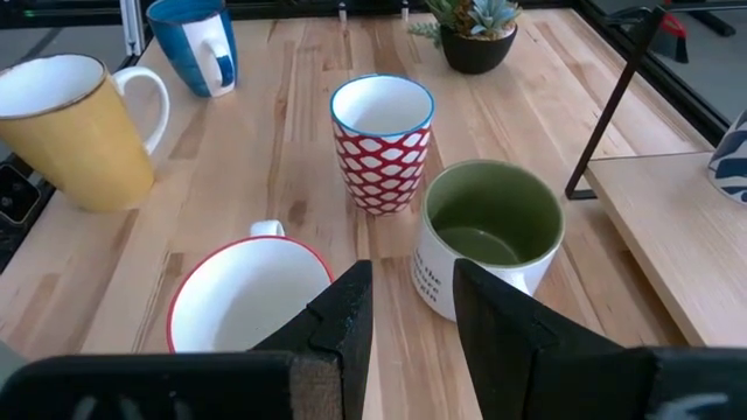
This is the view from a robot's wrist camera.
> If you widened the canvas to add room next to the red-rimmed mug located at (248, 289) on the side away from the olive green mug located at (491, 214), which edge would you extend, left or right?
Left.
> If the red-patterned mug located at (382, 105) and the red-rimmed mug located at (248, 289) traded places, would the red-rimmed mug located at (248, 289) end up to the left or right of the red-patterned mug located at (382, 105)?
Right.
